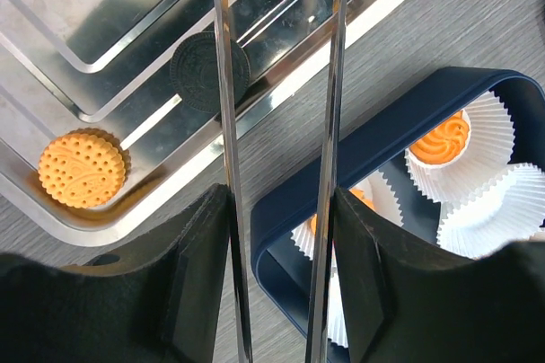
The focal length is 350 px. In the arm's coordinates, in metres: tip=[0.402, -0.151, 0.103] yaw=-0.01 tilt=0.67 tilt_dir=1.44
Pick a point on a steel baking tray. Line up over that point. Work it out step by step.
Steel baking tray: pixel (99, 10)
Spot straight below the gripper: (269, 150)
Error right in the picture ≈ -0.097 m
Error up in the picture ≈ 0.085 m
Picture right, in the arm's axes = (cos(yaw), sin(yaw)) = (cos(-0.01), sin(-0.01)) = (1.000, -0.010)
Picture up, in the arm's axes = (-sin(yaw), cos(yaw)) = (0.010, 1.000)
Move = error right × picture right + error up × picture up = -0.097 × (1.000, -0.010) + 0.085 × (0.010, 1.000) = (-0.096, 0.086) m
Target = tip + move = (0.402, -0.151) + (-0.096, 0.086) = (0.306, -0.065) m
Length of the move = √((-0.096)² + 0.086²) = 0.129 m
Lined up already (within 0.02 m)? 0.129 ≥ 0.02, so no
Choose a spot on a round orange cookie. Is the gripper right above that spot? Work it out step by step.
Round orange cookie: pixel (81, 167)
Spot straight below the gripper: (269, 150)
Error right in the picture ≈ -0.114 m
Error up in the picture ≈ -0.006 m
Picture right, in the arm's axes = (cos(yaw), sin(yaw)) = (cos(-0.01), sin(-0.01)) = (1.000, -0.010)
Picture up, in the arm's axes = (-sin(yaw), cos(yaw)) = (0.010, 1.000)
Move = error right × picture right + error up × picture up = -0.114 × (1.000, -0.010) + (-0.006) × (0.010, 1.000) = (-0.114, -0.005) m
Target = tip + move = (0.402, -0.151) + (-0.114, -0.005) = (0.288, -0.156) m
Length of the move = √((-0.114)² + (-0.005)²) = 0.114 m
Lined up (within 0.02 m)? 0.114 ≥ 0.02, so no
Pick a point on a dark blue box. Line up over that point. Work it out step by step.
Dark blue box: pixel (375, 145)
Spot straight below the gripper: (269, 150)
Error right in the picture ≈ 0.057 m
Error up in the picture ≈ 0.010 m
Picture right, in the arm's axes = (cos(yaw), sin(yaw)) = (cos(-0.01), sin(-0.01)) = (1.000, -0.010)
Picture up, in the arm's axes = (-sin(yaw), cos(yaw)) = (0.010, 1.000)
Move = error right × picture right + error up × picture up = 0.057 × (1.000, -0.010) + 0.010 × (0.010, 1.000) = (0.057, 0.009) m
Target = tip + move = (0.402, -0.151) + (0.057, 0.009) = (0.459, -0.142) m
Length of the move = √(0.057² + 0.009²) = 0.058 m
Lined up already (within 0.02 m)? 0.058 ≥ 0.02, so no
